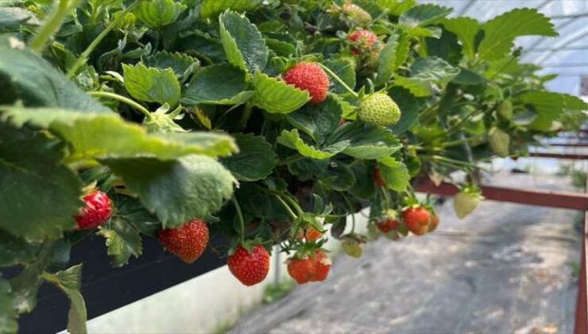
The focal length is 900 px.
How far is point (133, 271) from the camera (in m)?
0.639
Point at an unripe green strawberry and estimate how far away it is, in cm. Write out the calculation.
Position in the image: (379, 110)
Endpoints: (359, 106), (400, 114)
Apparent span = sqrt((400 - 359)**2 + (114 - 106)**2) = 42 px
True span ~ 3.0 cm
Depth = focal length * true span / apparent span = 900 * 3.0 / 42 = 64.3 cm
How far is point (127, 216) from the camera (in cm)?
54.6
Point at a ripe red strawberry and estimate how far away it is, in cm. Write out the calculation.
Position in the image: (186, 239)
Endpoints: (160, 242), (207, 236)
Apparent span = sqrt((207 - 160)**2 + (242 - 236)**2) = 47 px
True span ~ 3.1 cm
Depth = focal length * true span / apparent span = 900 * 3.1 / 47 = 59.4 cm
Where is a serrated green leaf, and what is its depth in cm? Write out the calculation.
Position in the image: (177, 185)
Endpoints: (102, 161), (231, 193)
Apparent span = sqrt((231 - 102)**2 + (193 - 161)**2) = 133 px
True span ~ 6.1 cm
Depth = focal length * true span / apparent span = 900 * 6.1 / 133 = 41.3 cm
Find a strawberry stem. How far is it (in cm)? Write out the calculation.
Position in the image: (123, 101)
Endpoints: (88, 91), (152, 116)
Apparent span = sqrt((152 - 88)**2 + (116 - 91)**2) = 69 px
True span ~ 3.8 cm
Depth = focal length * true span / apparent span = 900 * 3.8 / 69 = 49.6 cm
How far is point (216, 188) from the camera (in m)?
0.417
